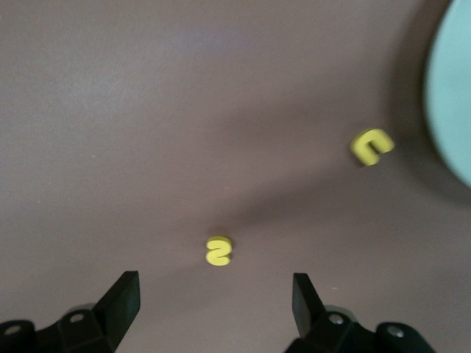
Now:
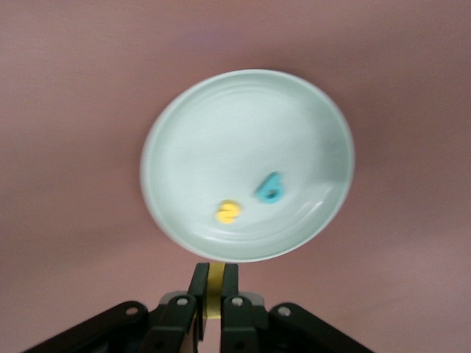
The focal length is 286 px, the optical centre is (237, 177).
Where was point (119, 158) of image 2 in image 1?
[371, 63]
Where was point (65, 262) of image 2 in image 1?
[276, 226]
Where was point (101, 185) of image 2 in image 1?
[341, 106]
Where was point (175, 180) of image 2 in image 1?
[444, 88]
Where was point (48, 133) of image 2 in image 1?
[290, 33]
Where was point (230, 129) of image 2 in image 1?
out of view
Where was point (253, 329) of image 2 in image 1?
on the gripper
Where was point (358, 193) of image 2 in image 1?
out of view
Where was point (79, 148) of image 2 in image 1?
[323, 53]
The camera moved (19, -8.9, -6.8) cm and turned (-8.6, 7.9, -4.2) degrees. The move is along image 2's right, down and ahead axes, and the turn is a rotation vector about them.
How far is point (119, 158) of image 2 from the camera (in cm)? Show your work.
Same point in image 1: (371, 63)
Lens distortion: small
With the camera's turn undone = (371, 63) rotated by (8.6, -7.9, 4.2) degrees = (342, 27)
Shift in x = 342 − 119 = 223 px
Pixels from centre = 342 − 237 = 105 px
Depth = (focal length × move right − pixels from centre × move ahead) ÷ shift = (286 × 19 − 105 × (-6.8)) ÷ 223 = (5434 − (-714)) ÷ 223 = 6148 ÷ 223 = 27.6 cm
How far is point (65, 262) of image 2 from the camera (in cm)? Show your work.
Same point in image 1: (276, 226)
Lens distortion: small
With the camera's turn undone = (276, 226) rotated by (8.6, -7.9, 4.2) degrees = (234, 184)
Shift in x = 234 − 65 = 169 px
Pixels from centre = 234 − 237 = -3 px
Depth = (focal length × move right − pixels from centre × move ahead) ÷ shift = (286 × 19 − (-3) × (-6.8)) ÷ 169 = (5434 − 20.4) ÷ 169 = 5413.6 ÷ 169 = 32.0 cm
